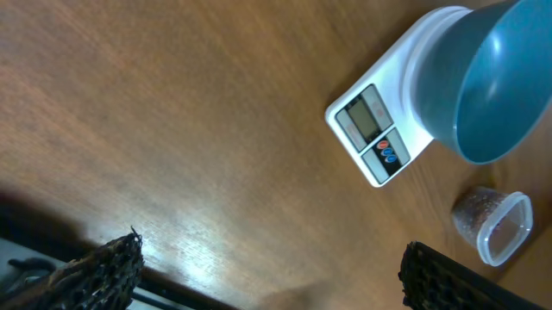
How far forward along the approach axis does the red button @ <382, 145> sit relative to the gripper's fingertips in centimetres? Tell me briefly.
25.0 centimetres.
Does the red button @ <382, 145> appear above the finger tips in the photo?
Yes.
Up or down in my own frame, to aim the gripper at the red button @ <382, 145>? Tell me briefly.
Shift down.
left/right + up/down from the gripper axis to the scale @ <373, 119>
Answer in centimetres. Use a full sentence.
It's 11.2 centimetres to the right and 3.4 centimetres down in the gripper's frame.
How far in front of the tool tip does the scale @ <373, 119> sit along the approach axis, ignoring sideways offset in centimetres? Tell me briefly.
24.0 centimetres forward.
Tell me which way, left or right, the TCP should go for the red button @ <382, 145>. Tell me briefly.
Right, judging by the image.
